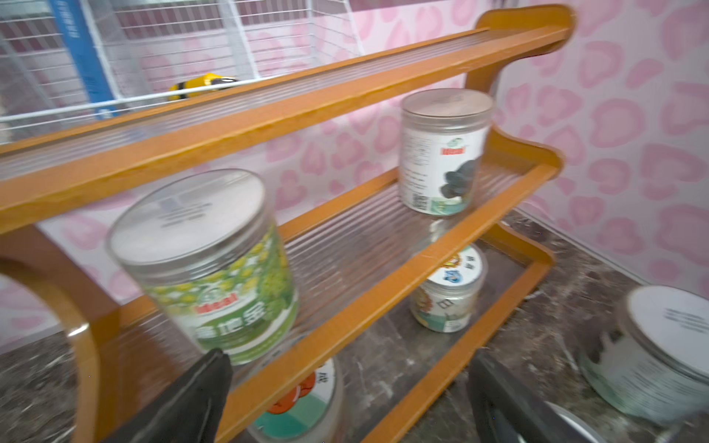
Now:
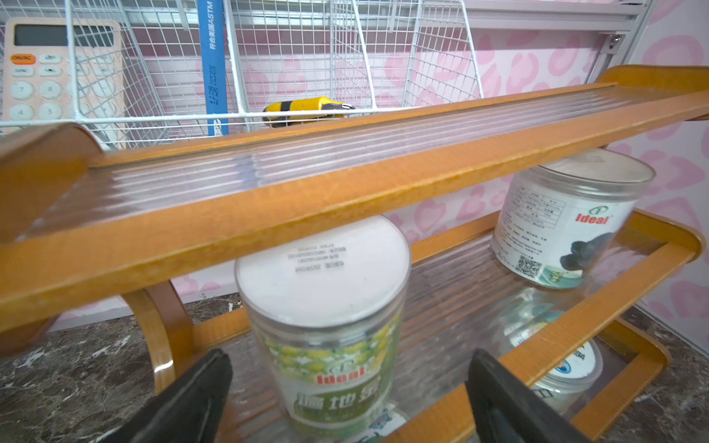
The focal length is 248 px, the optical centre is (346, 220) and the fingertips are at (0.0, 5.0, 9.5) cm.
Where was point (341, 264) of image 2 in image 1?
[202, 215]
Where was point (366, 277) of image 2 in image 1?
[221, 219]
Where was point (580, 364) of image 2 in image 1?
[469, 273]
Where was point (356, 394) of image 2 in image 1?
[241, 318]
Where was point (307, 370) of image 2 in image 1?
[183, 304]
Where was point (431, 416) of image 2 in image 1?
[323, 329]
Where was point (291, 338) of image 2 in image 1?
[152, 277]
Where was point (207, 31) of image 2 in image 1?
[62, 19]
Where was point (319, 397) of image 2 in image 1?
[207, 326]
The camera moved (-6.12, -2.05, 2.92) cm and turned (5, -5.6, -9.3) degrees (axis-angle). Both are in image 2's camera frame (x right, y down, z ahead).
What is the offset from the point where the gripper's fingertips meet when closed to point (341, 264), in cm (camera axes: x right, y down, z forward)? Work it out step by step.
In image 1: (202, 215)
Lens distortion: small
Without the rotation = (202, 215) rotated by (-5, 5.6, 9.3) degrees = (234, 216)
Disparity in x = 234 − 341 = -107 px
Pixels from centre = 234 − 346 = -112 px
Depth = (focal length × move right − pixels from centre × move ahead) / disparity = (248 × (-6.12) − (-112) × 2.92) / (-107) = (-1517.76 − (-327.04)) / (-107) = -1190.72 / (-107) = 11.1 cm
Right of the camera = (x − centre x) × depth / focal length = (341 − 346) × 11.1 / 248 = -0.2 cm
Down from the camera = (y − centre y) × depth / focal length = (264 − 220) × 11.1 / 248 = 2.0 cm
Offset = (right, down, depth) − fingertips = (-0.2, 2.0, 11.1) − (0.0, 5.0, 9.5) = (-0.2, -3.0, 1.6) cm
Between the fingers? no
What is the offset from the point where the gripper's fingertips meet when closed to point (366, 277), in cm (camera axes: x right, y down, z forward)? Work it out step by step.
In image 1: (221, 219)
Lens distortion: small
Without the rotation = (221, 219) rotated by (-5, 5.6, 9.3) degrees = (250, 223)
Disparity in x = 250 − 366 = -116 px
Pixels from centre = 250 − 346 = -96 px
Depth = (focal length × move right − pixels from centre × move ahead) / disparity = (248 × (-6.12) − (-96) × 2.92) / (-116) = (-1517.76 − (-280.32)) / (-116) = -1237.44 / (-116) = 10.7 cm
Right of the camera ≈ 0.9 cm
Down from the camera ≈ 2.3 cm
Offset = (right, down, depth) − fingertips = (0.9, 2.3, 10.7) − (0.0, 5.0, 9.5) = (0.9, -2.7, 1.2) cm
Between the fingers? no
